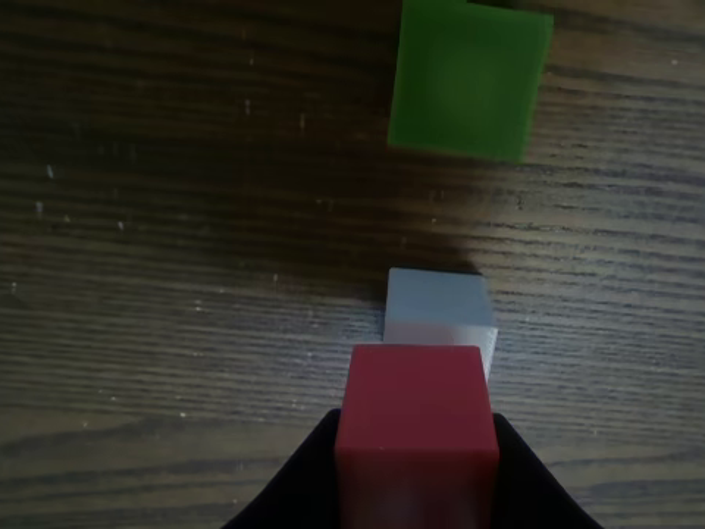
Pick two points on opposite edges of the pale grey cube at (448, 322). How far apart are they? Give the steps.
Real size ≈ 2.6 cm
Edges: (386, 317), (496, 326)
Size in the image = √((496 − 386)² + (326 − 317)²) = 110 px
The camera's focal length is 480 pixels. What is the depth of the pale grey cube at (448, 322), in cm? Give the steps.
Distance = focal length × real size ÷ size in the image = 480 × 2.6 ÷ 110 = 11.3 cm
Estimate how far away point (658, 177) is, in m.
0.118
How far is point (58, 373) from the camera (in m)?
0.144
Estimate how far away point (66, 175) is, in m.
0.118
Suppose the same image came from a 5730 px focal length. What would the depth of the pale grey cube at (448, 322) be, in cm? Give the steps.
Distance = focal length × real size ÷ size in the image = 5730 × 2.6 ÷ 110 = 135.4 cm
